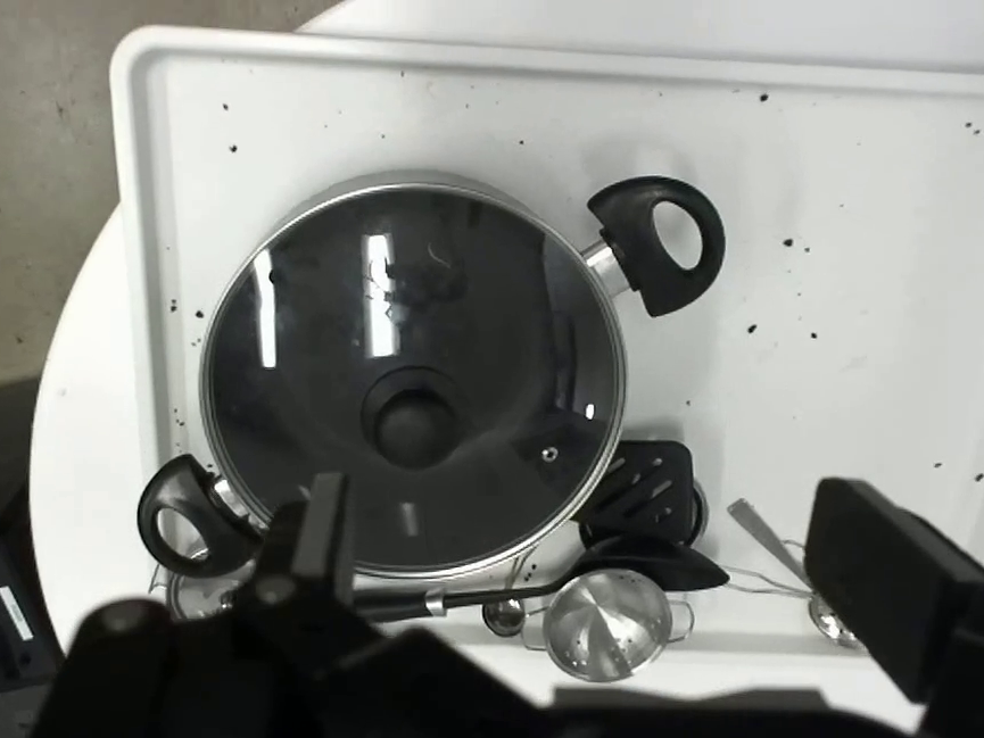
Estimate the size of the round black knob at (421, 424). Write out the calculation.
Actual span ~ 4.4 cm
Edge pixels: (387, 459), (444, 401)
Apparent span = sqrt((444 - 387)**2 + (459 - 401)**2) = 81 px
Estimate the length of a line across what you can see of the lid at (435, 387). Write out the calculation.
Actual span ~ 24.5 cm
Edge pixels: (236, 282), (597, 473)
Apparent span = sqrt((597 - 236)**2 + (473 - 282)**2) = 408 px
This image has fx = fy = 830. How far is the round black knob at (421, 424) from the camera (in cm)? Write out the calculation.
Distance from the camera = focal length * actual span / apparent span = 830 * 4.4 / 81 = 45.1 cm
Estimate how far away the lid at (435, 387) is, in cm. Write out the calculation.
Distance from the camera = focal length * actual span / apparent span = 830 * 24.5 / 408 = 49.8 cm
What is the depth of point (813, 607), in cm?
68.8
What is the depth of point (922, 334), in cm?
60.1
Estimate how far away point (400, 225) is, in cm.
46.2
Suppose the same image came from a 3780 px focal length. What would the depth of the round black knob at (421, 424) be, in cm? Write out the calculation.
Distance from the camera = focal length * actual span / apparent span = 3780 * 4.4 / 81 = 205.3 cm
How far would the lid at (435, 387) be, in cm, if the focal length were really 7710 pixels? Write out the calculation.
Distance from the camera = focal length * actual span / apparent span = 7710 * 24.5 / 408 = 463.0 cm
